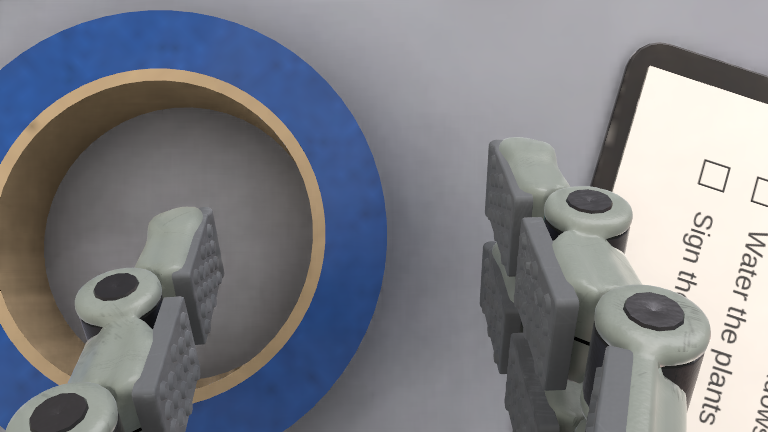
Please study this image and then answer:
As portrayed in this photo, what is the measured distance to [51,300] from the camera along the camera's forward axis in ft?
0.588

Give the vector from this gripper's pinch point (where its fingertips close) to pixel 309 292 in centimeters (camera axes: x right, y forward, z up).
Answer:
(-1.1, 1.3, -1.0)

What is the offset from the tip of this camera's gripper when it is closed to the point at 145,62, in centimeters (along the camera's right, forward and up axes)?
(-5.2, 1.8, 4.6)

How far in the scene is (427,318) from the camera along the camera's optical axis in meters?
0.183

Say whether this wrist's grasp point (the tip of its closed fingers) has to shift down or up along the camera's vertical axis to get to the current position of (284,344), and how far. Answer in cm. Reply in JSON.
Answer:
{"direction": "down", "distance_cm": 2.3}

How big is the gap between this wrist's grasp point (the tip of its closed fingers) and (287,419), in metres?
0.044

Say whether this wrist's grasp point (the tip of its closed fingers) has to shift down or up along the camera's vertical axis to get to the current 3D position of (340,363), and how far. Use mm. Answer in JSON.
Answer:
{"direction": "down", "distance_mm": 27}

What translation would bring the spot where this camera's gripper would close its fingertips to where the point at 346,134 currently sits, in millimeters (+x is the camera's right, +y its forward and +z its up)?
(-2, 17, 28)

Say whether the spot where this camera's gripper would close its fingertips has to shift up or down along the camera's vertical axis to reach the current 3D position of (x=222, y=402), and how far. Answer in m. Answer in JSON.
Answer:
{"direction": "down", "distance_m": 0.036}

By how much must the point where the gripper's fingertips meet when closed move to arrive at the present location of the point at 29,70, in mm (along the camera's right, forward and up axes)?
(-80, 17, 44)

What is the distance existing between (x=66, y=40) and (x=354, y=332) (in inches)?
3.97

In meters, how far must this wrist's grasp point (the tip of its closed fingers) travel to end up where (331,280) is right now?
0.017

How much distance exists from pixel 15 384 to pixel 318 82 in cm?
10.1

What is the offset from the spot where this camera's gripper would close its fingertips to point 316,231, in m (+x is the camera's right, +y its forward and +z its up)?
(-0.009, 0.015, 0.004)

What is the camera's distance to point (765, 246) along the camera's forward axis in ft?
0.602

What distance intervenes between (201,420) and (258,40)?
3.65 inches

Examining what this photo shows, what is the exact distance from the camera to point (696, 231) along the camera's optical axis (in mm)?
183

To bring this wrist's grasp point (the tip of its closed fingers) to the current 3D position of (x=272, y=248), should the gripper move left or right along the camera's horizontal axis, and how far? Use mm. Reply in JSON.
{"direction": "left", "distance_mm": 24}

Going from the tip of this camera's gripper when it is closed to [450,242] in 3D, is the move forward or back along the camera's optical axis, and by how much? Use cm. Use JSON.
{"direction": "forward", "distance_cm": 4.0}

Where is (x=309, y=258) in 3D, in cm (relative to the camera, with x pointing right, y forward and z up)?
(-2.1, 18.4, -1.2)
